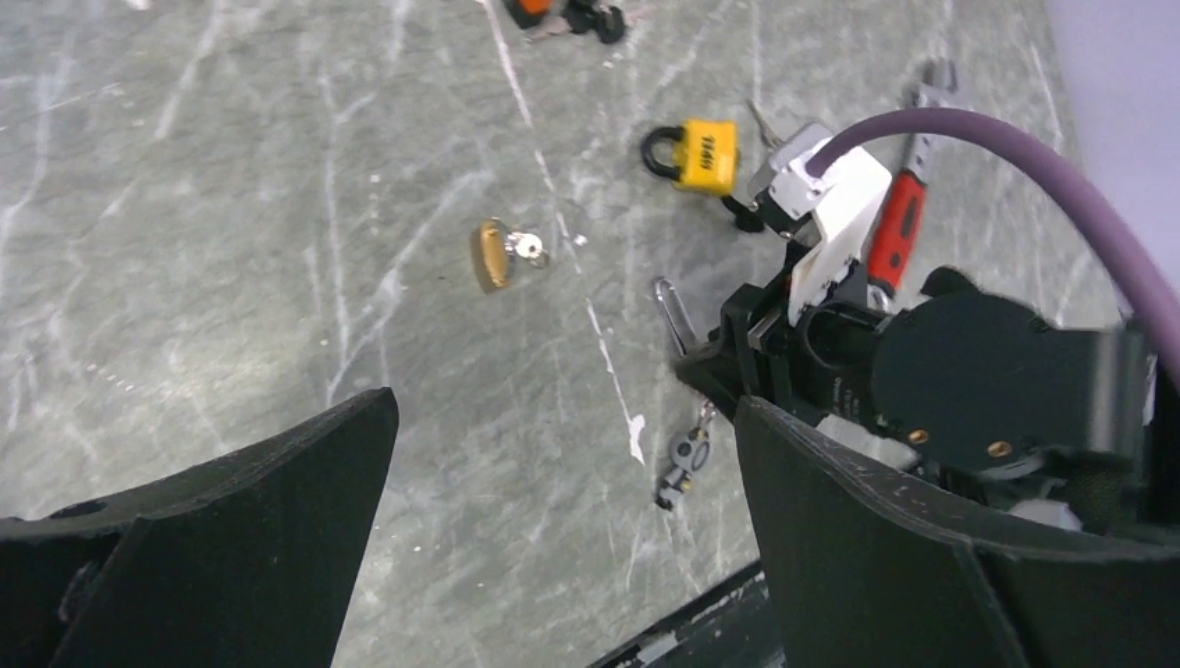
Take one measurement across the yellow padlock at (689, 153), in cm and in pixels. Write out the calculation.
True size ≈ 4.5 cm
Edge pixels: (687, 189), (691, 120)
Apparent size = √((691 − 687)² + (189 − 120)²) = 69 px
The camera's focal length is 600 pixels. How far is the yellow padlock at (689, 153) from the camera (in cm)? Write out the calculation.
Depth = focal length × true size / apparent size = 600 × 4.5 / 69 = 39.1 cm
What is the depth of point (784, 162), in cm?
24.4
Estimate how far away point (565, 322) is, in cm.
37.9
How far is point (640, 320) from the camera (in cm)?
40.1
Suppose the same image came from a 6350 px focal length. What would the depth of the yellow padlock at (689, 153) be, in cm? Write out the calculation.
Depth = focal length × true size / apparent size = 6350 × 4.5 / 69 = 414.1 cm
